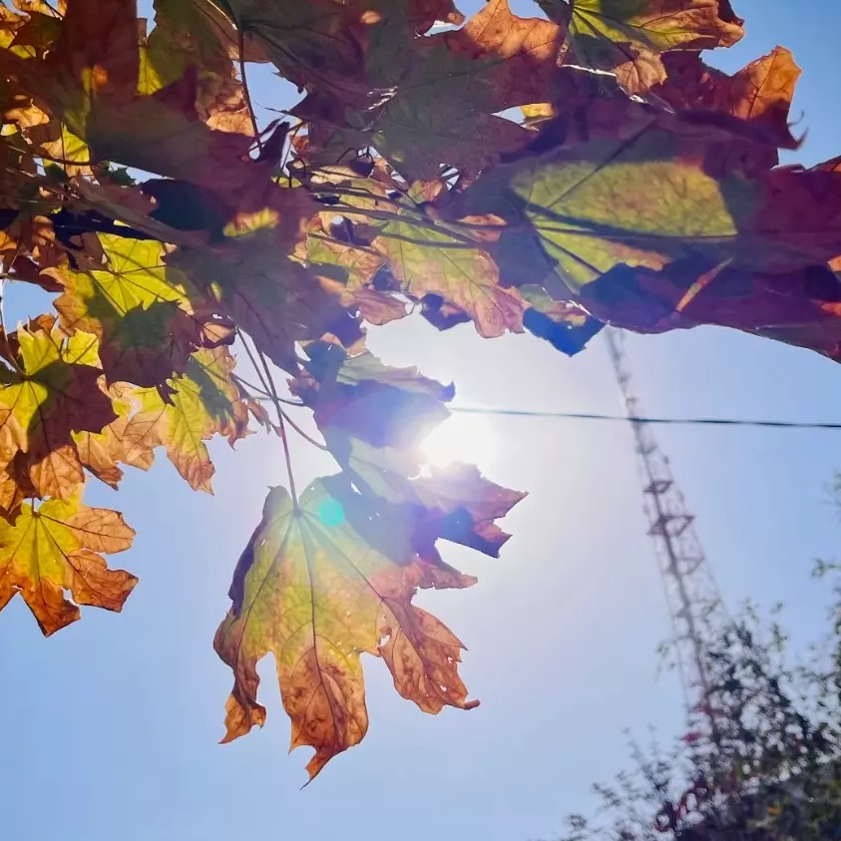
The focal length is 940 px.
Does the green maple leaf at (336, 617) fit in 3 inches of space side to side?
no
Find the distance between the green maple leaf at (336, 617) and the camera. [inches]
16.5 inches
